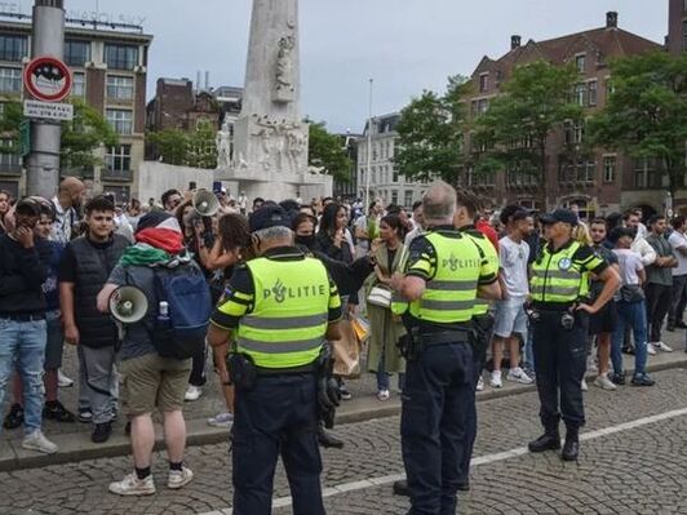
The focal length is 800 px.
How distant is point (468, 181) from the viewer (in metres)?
72.0

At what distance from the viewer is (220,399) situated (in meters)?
8.19

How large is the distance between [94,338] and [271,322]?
2.76m

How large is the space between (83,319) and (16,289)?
57 centimetres

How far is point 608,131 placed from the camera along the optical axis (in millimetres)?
47761

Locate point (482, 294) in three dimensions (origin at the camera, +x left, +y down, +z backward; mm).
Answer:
(-977, 264, -5569)

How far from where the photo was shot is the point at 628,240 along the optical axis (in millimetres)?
10450

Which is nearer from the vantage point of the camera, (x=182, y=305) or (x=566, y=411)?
(x=182, y=305)

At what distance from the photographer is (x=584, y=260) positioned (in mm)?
6812

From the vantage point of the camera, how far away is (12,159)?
221 ft

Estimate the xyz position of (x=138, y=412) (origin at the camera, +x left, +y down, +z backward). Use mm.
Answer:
(1374, 1042, -5430)

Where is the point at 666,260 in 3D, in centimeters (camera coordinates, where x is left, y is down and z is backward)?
(-476, 4, -1153)

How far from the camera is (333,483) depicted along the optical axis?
5.86 m

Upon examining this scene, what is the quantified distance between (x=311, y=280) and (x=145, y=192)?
79.1 ft

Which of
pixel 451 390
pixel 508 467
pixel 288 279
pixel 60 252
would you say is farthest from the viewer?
pixel 60 252

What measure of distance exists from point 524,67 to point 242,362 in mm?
52230

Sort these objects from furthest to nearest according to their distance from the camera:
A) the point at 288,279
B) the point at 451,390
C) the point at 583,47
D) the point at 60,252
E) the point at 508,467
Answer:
the point at 583,47, the point at 60,252, the point at 508,467, the point at 451,390, the point at 288,279

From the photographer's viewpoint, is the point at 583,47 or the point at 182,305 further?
the point at 583,47

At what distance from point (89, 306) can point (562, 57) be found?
62501mm

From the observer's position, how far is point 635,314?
32.4 feet

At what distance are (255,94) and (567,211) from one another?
18.0 meters

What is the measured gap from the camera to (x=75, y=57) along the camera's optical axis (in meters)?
68.0
